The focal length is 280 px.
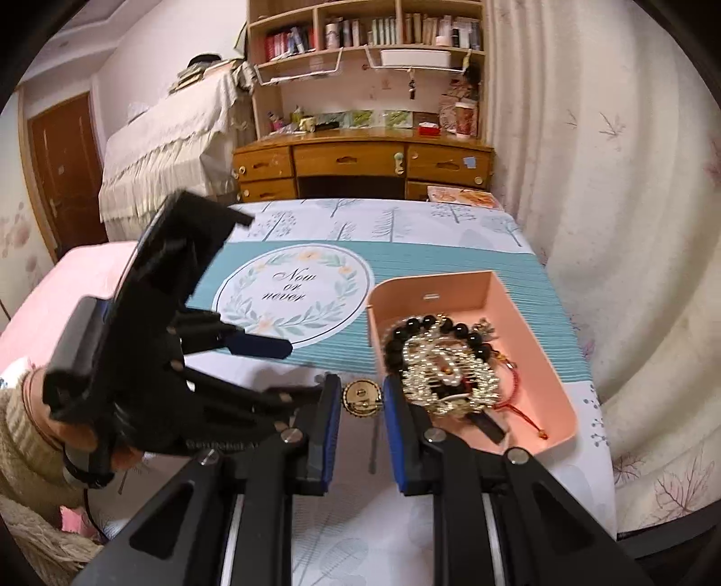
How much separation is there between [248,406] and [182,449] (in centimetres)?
4.6

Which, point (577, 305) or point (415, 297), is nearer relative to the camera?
point (415, 297)

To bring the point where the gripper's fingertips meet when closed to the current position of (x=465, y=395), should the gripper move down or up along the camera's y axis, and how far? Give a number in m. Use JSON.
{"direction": "down", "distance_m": 0.022}

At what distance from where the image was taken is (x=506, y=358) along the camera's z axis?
0.218 m

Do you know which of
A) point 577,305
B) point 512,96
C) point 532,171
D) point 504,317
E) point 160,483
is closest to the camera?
point 160,483

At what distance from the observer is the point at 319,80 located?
116.6 cm

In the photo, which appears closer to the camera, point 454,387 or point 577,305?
point 454,387

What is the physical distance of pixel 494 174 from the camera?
90.5 cm

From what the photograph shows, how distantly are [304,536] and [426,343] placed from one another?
0.179 m

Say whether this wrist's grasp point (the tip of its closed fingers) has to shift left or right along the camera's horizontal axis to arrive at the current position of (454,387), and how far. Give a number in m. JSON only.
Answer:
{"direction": "right", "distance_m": 0.065}

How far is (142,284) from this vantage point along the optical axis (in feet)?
0.237

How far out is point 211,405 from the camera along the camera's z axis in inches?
4.12

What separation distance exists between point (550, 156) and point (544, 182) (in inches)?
2.59

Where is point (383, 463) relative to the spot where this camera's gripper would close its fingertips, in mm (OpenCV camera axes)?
(14, 70, 41)

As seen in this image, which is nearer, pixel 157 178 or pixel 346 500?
pixel 346 500

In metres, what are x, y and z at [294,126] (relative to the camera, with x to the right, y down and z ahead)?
(-0.379, -1.035, 1.266)

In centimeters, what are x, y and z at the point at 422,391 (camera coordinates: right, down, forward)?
(4.2, 5.6, 18.0)

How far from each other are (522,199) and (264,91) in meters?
1.411

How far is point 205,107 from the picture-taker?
0.970 m

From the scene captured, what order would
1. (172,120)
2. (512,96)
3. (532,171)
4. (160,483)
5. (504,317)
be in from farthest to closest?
(172,120) → (512,96) → (532,171) → (504,317) → (160,483)

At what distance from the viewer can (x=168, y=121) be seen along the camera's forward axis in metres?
1.036

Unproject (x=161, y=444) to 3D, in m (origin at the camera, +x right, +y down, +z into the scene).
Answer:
(-0.080, 0.054, 0.079)

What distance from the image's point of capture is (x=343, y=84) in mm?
1170

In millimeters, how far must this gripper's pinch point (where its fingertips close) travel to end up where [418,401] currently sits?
63

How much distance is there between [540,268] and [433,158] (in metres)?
0.795

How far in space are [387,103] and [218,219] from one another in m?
1.602

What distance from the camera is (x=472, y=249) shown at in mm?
374
